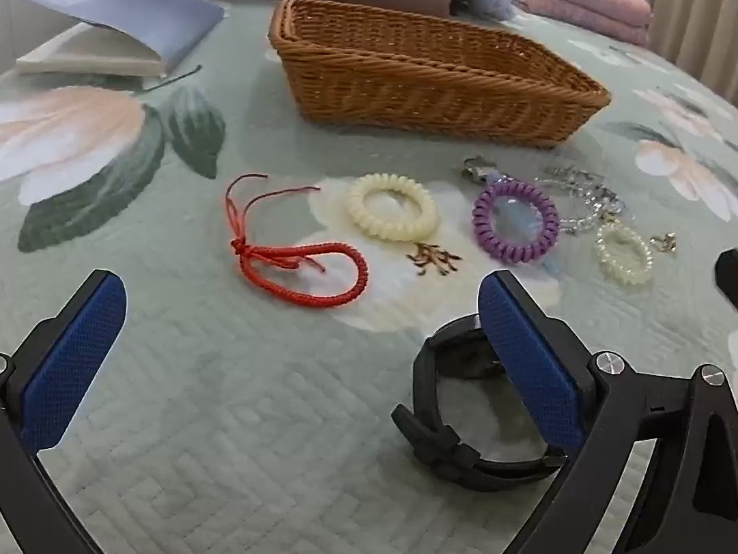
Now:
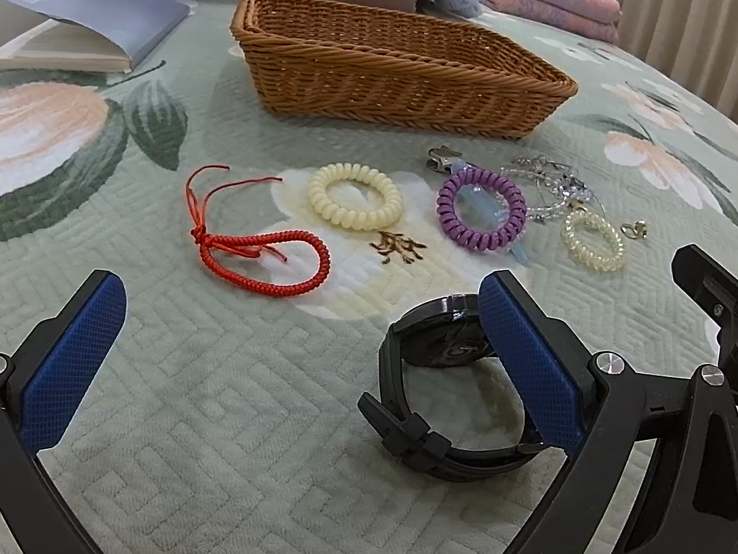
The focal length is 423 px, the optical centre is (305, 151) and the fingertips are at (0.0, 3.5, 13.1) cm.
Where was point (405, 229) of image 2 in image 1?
[440, 241]
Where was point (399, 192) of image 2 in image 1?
[435, 203]
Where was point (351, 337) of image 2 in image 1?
[386, 348]
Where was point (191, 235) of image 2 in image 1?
[231, 245]
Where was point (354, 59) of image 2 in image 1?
[392, 69]
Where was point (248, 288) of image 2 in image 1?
[287, 299]
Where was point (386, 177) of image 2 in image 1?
[422, 187]
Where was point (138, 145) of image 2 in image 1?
[176, 152]
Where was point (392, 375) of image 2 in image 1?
[426, 386]
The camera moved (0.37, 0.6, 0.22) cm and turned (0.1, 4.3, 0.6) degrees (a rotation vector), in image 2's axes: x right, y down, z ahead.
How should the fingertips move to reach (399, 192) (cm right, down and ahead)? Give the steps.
Same point in image 1: (435, 203)
Lens distortion: small
Corrected for the turn = (435, 203) rotated by (-0.1, -4.3, -0.6) degrees = (402, 202)
Disparity in y = 202 - 192 = 10 px
Pixels from centre = 202 - 151 = 51 px
Depth = (focal length * move down - pixels from centre * move ahead) / disparity = (423 * 0.6 - 51 * 0.22) / 10 = (253.8 - 11.22) / 10 = 242.58 / 10 = 24.3 cm
Right of the camera = (x - centre x) * depth / focal length = (399 - 305) * 24.3 / 423 = 5.4 cm
Down from the camera = (y - centre y) * depth / focal length = (192 - 151) * 24.3 / 423 = 2.4 cm
From the fingertips = (right, down, depth) - fingertips = (5.4, 2.4, 24.3) - (0.0, 3.5, 13.1) = (5.4, -1.1, 11.2) cm
Between the fingers? no
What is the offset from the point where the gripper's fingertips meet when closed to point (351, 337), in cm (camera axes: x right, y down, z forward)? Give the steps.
Same point in image 1: (386, 348)
Lens distortion: too large to triangulate
Depth by eye: about 15.5 cm
Right of the camera: about 1.8 cm
Down from the camera: about 7.3 cm
From the fingertips = (right, down, depth) - fingertips = (1.8, 7.3, 15.5) - (0.0, 3.5, 13.1) = (1.8, 3.8, 2.4) cm
Between the fingers? no
